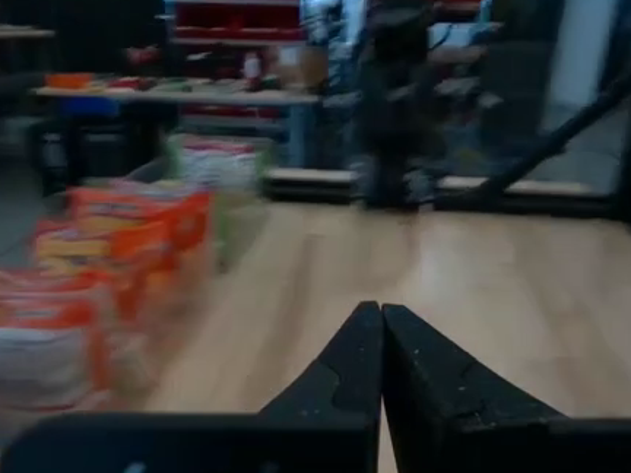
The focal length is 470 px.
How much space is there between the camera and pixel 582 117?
2.179 feet

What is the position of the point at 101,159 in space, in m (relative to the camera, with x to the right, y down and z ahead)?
(-1.298, -0.466, 2.960)

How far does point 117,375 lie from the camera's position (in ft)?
1.104

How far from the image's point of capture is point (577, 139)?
671 millimetres

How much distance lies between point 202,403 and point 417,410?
1.092 ft

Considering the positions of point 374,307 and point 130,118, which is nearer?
point 374,307

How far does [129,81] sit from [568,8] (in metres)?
3.951

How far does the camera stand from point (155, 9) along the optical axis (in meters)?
4.140

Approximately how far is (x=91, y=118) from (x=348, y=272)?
10.053ft

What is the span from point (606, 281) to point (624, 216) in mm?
233

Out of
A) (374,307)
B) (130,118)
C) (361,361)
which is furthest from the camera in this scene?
(130,118)

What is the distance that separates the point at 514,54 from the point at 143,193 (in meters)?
3.421

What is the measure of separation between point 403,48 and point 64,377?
45.9 cm

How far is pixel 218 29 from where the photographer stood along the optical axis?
4.311m

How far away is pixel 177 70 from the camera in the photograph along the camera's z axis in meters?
3.576

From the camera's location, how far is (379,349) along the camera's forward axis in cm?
7.8

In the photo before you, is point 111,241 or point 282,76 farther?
point 282,76

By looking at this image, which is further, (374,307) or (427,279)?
(427,279)

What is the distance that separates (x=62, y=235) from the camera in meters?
0.444

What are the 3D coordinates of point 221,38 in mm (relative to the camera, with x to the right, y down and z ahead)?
(-839, -1778, 4328)

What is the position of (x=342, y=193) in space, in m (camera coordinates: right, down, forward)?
(0.046, -0.070, 0.778)

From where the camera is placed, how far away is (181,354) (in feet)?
1.402

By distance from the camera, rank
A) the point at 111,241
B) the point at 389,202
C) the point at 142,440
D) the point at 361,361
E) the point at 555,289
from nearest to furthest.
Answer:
1. the point at 142,440
2. the point at 361,361
3. the point at 111,241
4. the point at 555,289
5. the point at 389,202
